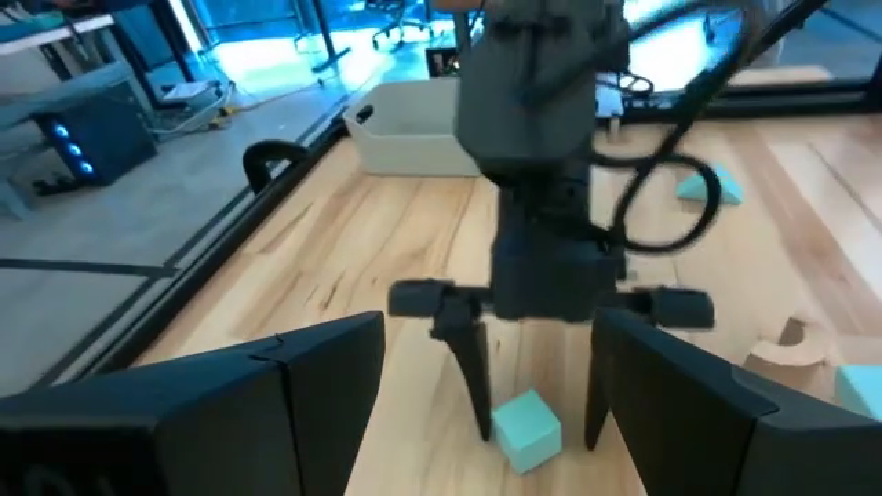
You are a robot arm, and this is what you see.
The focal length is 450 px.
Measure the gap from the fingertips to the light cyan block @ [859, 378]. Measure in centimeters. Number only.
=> 28.7
